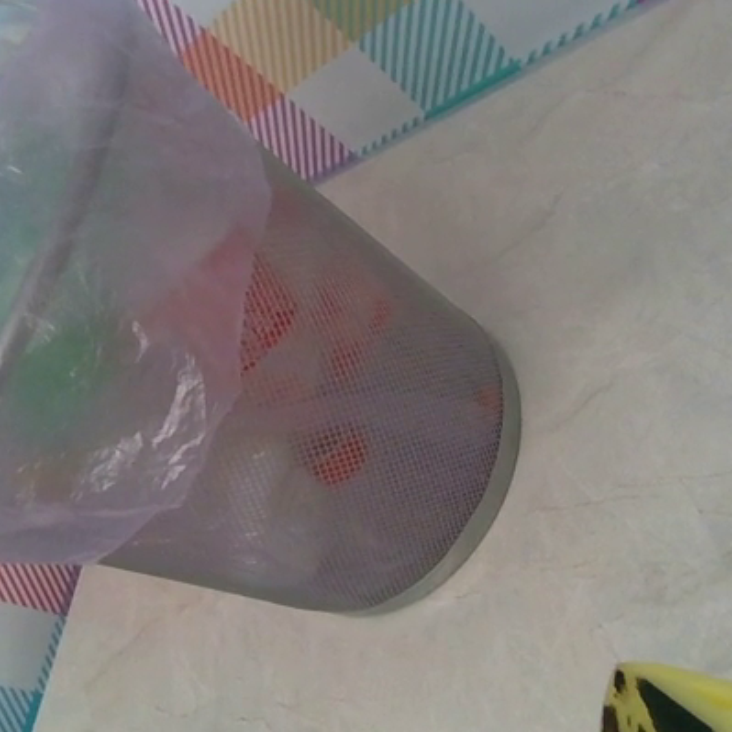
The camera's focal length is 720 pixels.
Would carrying the bin at pixel <384, 466> to the lilac bag at pixel <54, 338> move it farther from the camera or closer to the camera?
A) farther B) closer
B)
With the wrist camera held in place, toward which side should the lilac bag at pixel <54, 338> be moved to centre it horizontally in the image?
A) right B) left
A)
Horizontally, is the bin at pixel <384, 466> to the left or right of the gripper in the frame?
A) right B) left
A)
Assuming the bin at pixel <384, 466> stays put, should the lilac bag at pixel <54, 338> be carried down or up in the picture to reach it?
A) down B) up
A)
